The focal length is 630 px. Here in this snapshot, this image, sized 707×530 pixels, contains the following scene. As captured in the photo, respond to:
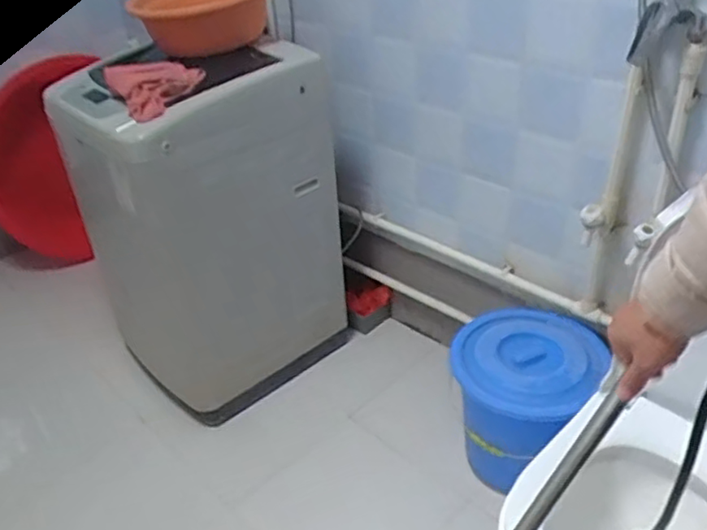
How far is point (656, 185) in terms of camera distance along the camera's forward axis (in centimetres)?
125.8

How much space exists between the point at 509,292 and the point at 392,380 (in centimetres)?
40.3

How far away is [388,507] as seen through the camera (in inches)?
58.27

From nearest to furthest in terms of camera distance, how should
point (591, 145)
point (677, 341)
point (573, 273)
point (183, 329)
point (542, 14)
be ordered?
point (677, 341) < point (542, 14) < point (591, 145) < point (573, 273) < point (183, 329)

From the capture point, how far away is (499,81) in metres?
1.348

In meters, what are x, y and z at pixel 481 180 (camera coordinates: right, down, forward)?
(0.298, -0.198, 1.475)

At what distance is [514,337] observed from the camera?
1.398 meters

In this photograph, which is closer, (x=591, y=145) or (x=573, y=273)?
(x=591, y=145)

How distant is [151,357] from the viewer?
68.29 inches

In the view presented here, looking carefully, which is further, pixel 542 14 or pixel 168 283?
pixel 168 283

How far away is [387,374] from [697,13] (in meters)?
1.137

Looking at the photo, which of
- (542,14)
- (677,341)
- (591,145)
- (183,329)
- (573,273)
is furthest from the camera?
(183,329)

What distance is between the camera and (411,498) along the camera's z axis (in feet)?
4.875

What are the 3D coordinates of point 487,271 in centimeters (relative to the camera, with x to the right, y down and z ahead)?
(33.8, 1.7, 159.4)

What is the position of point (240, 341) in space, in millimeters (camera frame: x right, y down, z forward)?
(-314, 213, 1758)

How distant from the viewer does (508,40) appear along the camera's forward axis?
4.124ft

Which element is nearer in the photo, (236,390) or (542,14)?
(542,14)

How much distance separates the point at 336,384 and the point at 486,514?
54.8cm

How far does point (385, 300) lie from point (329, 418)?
1.369ft

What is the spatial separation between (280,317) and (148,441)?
18.78 inches

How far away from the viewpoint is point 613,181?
123.4 cm

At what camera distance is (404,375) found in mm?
1773

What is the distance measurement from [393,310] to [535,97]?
83.5 cm
